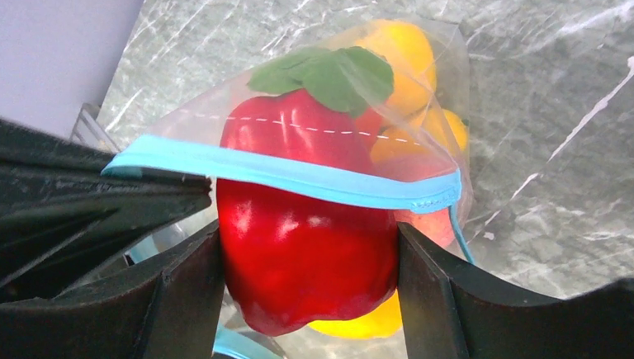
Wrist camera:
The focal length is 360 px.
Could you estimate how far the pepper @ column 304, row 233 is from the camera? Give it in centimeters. About 12 centimeters from the camera.
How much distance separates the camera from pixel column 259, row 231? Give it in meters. Around 0.12 meters.
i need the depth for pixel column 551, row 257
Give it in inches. I'd say 11 inches.
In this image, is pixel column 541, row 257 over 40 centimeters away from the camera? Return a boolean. false
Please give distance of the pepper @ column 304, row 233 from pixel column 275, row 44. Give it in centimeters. Around 32 centimeters.
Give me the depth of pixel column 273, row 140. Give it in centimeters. About 12 centimeters.
